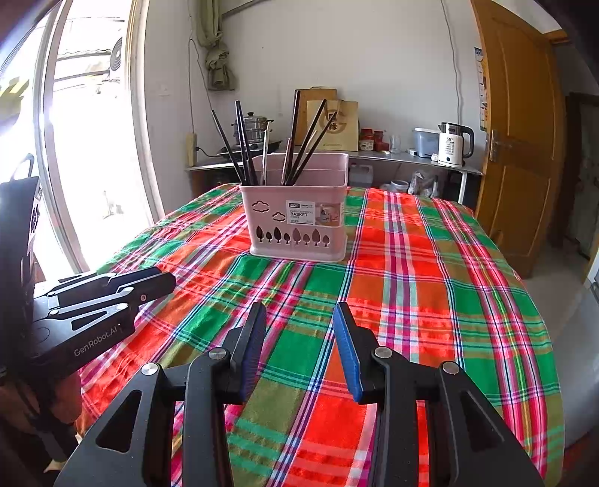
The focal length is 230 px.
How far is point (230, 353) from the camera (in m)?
0.079
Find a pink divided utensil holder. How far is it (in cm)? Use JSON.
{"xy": [296, 222], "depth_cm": 31.3}
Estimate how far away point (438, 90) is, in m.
1.071
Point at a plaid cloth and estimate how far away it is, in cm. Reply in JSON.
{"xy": [421, 276], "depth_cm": 27.8}
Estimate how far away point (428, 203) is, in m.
0.517
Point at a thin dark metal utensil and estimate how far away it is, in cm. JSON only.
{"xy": [236, 165], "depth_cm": 30.6}
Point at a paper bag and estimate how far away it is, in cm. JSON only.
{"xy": [341, 134], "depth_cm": 124.3}
